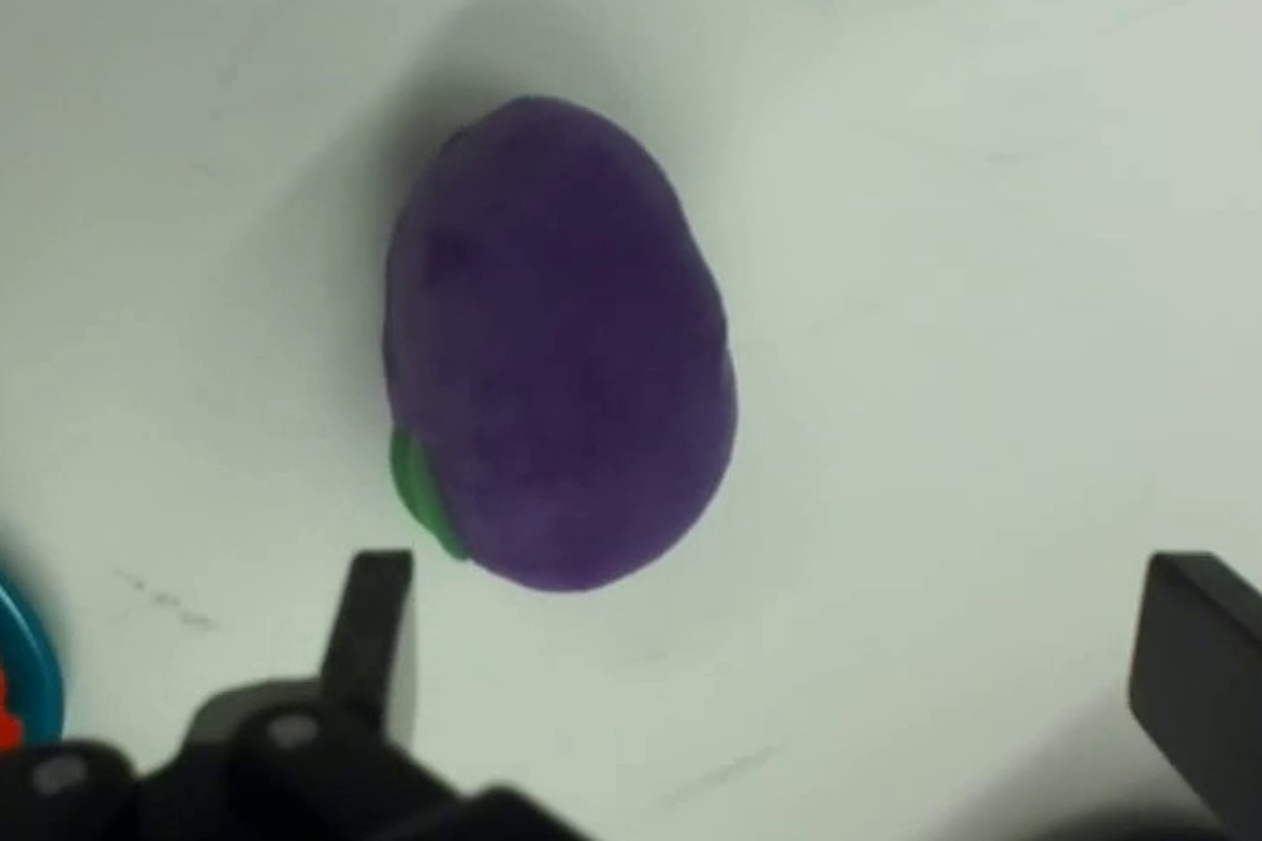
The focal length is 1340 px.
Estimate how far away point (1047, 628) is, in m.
0.32
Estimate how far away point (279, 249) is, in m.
0.27
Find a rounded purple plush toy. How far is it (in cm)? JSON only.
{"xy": [560, 371], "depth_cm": 21.1}
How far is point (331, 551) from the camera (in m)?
0.29
